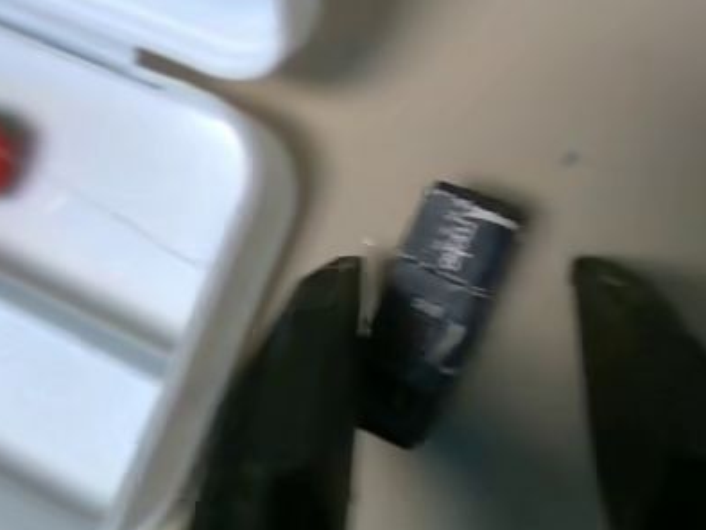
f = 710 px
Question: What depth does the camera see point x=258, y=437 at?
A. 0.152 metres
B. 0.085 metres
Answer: B

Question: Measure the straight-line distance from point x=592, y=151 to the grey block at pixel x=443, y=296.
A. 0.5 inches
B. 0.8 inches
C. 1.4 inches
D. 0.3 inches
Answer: C

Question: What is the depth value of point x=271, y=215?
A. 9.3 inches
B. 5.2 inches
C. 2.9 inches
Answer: B

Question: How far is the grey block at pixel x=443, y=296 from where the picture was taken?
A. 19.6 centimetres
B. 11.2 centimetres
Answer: B

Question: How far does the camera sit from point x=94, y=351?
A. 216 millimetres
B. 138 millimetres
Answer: B

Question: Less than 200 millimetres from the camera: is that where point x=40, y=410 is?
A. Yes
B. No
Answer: A

